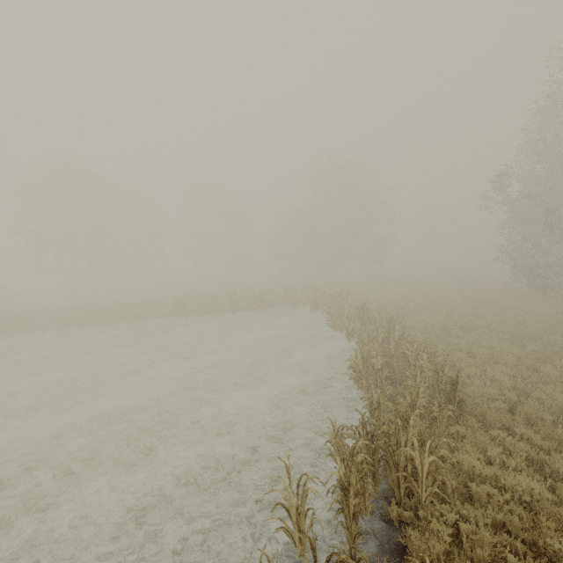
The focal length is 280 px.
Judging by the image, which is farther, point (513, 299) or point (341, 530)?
point (513, 299)

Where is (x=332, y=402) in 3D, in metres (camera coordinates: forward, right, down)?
(10.59, 1.90, 4.55)

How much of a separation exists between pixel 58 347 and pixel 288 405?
16.6m

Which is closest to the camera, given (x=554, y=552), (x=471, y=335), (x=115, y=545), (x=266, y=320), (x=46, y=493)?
(x=554, y=552)

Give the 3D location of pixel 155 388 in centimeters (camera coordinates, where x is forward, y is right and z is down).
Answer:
(1287, -577, 489)

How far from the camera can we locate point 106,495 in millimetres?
7203

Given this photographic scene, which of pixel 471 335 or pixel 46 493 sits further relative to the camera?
pixel 471 335

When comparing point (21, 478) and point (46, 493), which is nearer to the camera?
point (46, 493)

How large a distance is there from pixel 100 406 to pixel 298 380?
827 centimetres

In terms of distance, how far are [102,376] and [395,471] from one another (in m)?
14.1

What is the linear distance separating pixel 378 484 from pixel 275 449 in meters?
3.13

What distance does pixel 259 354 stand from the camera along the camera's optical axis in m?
16.1

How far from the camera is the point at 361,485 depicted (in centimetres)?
577

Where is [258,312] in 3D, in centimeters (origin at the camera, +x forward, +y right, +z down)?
(2517, -208, 279)

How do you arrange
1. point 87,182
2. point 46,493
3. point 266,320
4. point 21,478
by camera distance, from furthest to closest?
point 87,182, point 266,320, point 21,478, point 46,493

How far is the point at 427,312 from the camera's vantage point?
2089 centimetres

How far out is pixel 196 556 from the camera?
554cm

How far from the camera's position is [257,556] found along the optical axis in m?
5.41

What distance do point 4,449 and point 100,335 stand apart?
12.3 meters

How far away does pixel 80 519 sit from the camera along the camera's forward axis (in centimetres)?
658
